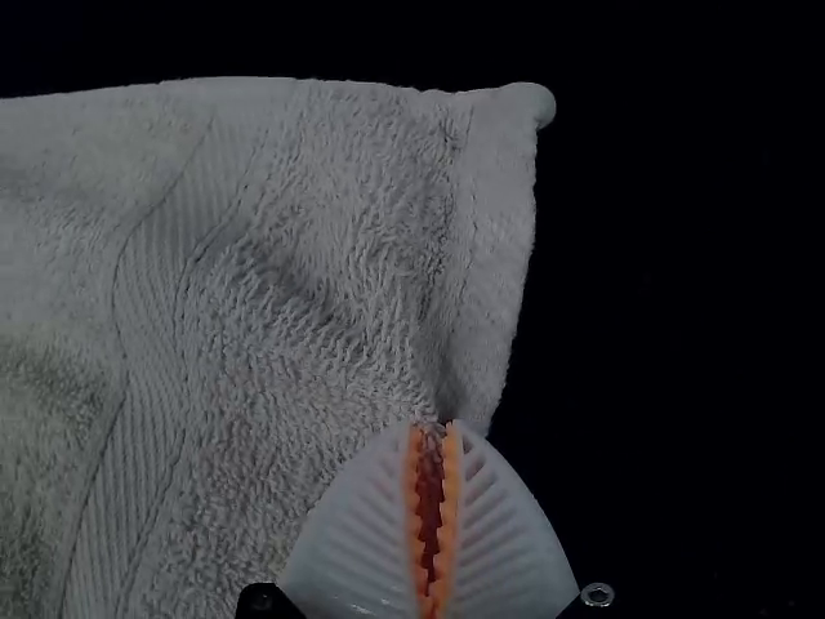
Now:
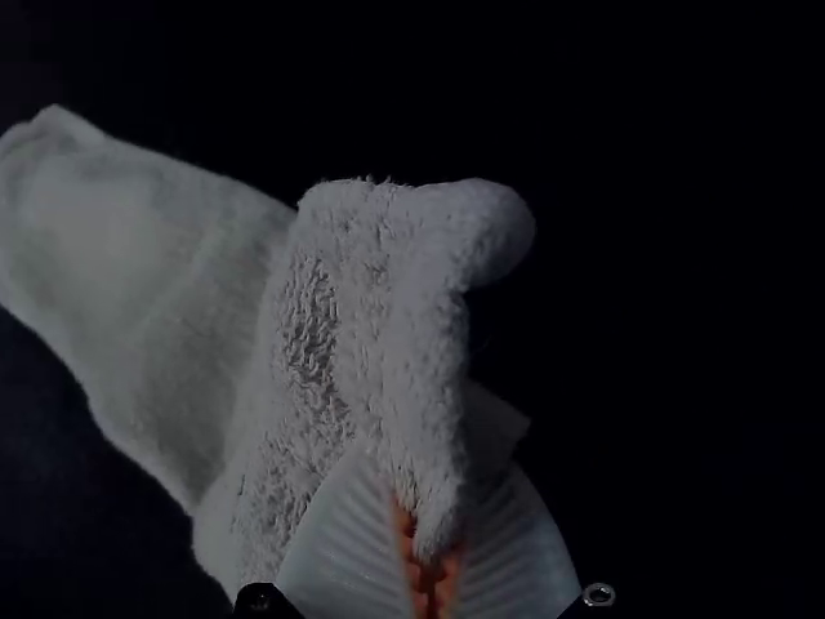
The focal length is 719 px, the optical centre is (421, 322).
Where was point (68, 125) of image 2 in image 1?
out of view
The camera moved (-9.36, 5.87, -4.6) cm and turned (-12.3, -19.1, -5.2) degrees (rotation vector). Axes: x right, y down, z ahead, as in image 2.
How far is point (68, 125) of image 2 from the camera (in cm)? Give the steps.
Same point in image 1: out of view, so can't triangulate
Depth by eye ≈ 30.0 cm
